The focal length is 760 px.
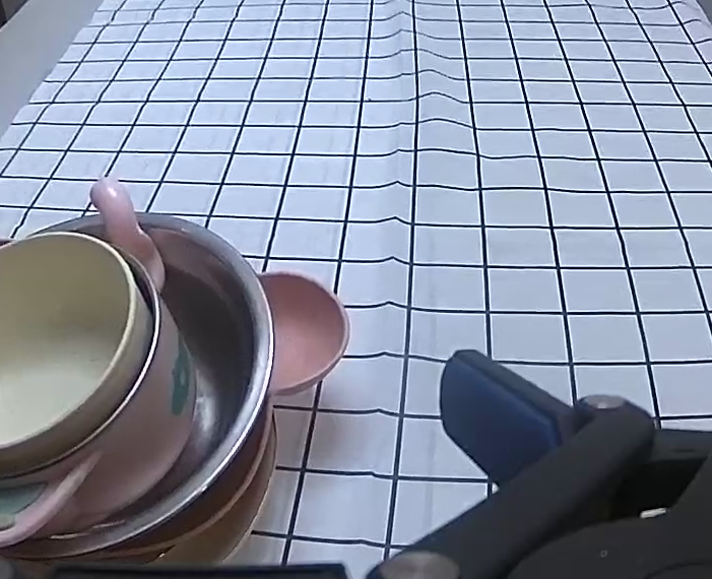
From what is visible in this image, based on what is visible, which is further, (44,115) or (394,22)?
(394,22)

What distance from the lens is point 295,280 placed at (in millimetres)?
382

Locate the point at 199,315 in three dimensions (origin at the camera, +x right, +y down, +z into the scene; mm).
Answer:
(-74, 13, 356)

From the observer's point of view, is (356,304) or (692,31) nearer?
(356,304)

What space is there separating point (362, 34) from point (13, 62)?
0.360m

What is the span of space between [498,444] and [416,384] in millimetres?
287

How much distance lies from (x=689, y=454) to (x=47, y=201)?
0.523 metres

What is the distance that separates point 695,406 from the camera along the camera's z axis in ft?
1.264

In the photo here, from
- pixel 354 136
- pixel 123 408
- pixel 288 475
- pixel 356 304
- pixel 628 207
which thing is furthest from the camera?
pixel 354 136

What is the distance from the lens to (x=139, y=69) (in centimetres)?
66.3

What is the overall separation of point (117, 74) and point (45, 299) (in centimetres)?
40.6

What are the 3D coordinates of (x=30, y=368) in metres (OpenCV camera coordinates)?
(-0.147, 0.039, 0.324)

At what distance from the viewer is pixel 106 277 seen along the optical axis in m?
0.304

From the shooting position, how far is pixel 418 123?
1.905 feet

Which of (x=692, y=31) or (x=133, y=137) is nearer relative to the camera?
(x=133, y=137)

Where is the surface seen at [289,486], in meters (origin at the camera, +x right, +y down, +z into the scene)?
(-0.030, 0.097, 0.364)

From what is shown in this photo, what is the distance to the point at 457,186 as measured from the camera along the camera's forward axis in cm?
52.7

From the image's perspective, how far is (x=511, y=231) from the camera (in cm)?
49.2

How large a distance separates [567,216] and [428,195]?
0.098m

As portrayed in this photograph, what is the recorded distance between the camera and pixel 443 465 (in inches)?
14.59

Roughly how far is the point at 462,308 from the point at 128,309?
215 millimetres

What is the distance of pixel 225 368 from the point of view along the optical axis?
0.335 metres

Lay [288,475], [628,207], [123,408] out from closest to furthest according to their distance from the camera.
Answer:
[123,408] → [288,475] → [628,207]
